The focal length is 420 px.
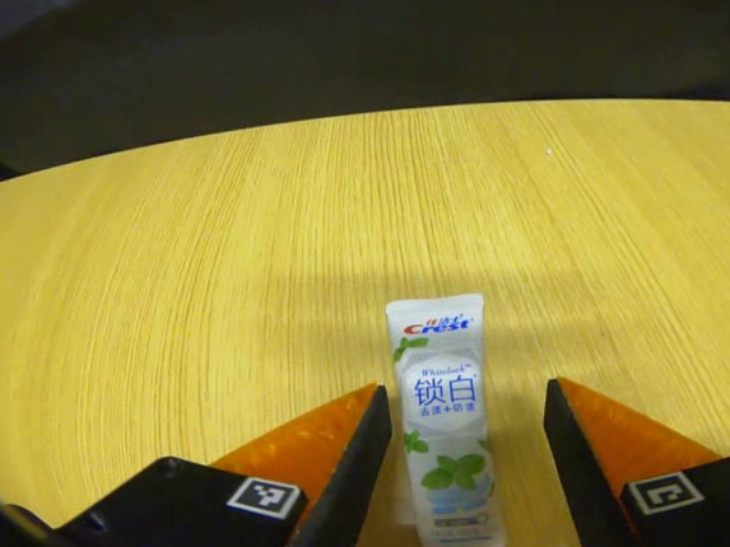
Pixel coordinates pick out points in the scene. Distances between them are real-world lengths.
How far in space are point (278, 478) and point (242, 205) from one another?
22.3 centimetres

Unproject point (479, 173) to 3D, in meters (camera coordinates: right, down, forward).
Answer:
(0.079, -0.079, 0.264)

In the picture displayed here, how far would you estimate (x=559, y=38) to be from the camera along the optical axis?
0.846 feet

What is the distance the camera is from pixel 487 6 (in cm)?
23.9

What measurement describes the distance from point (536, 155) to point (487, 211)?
81 mm

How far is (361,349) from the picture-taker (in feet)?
0.640

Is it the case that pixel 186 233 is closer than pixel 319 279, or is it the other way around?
pixel 319 279

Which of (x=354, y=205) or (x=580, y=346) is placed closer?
(x=580, y=346)

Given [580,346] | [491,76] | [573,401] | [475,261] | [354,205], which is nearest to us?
[573,401]

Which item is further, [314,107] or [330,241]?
[314,107]

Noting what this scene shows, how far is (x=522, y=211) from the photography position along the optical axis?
0.236 meters

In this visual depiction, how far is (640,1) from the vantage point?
0.684ft

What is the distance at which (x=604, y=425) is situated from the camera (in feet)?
0.331

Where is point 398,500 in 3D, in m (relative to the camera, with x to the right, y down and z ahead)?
(0.005, 0.107, 0.143)

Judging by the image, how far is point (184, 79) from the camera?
0.938ft

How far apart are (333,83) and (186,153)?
0.500ft

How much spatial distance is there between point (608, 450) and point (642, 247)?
0.562 feet

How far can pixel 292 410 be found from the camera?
7.05 inches

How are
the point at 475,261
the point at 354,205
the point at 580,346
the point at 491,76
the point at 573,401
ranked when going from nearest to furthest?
1. the point at 573,401
2. the point at 580,346
3. the point at 475,261
4. the point at 354,205
5. the point at 491,76

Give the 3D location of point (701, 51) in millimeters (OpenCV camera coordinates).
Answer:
(330, -254, 241)

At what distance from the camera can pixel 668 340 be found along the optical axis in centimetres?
16.1

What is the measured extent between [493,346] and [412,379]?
54mm

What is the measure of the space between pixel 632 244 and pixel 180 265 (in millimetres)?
287
